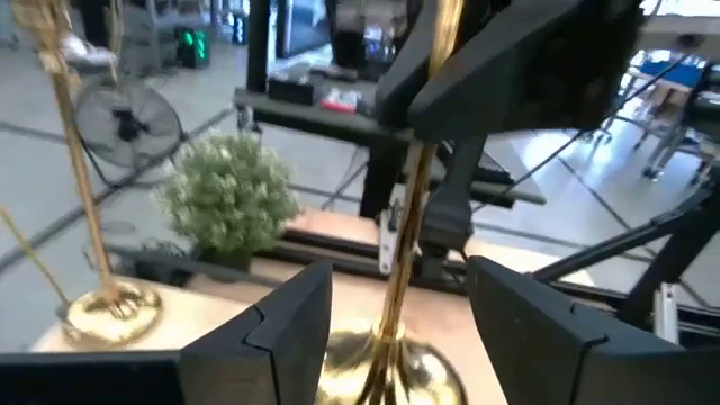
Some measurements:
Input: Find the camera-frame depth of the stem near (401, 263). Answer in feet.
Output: 0.4 feet
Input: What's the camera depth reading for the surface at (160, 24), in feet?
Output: 12.3 feet
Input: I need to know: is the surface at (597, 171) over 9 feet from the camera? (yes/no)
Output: yes
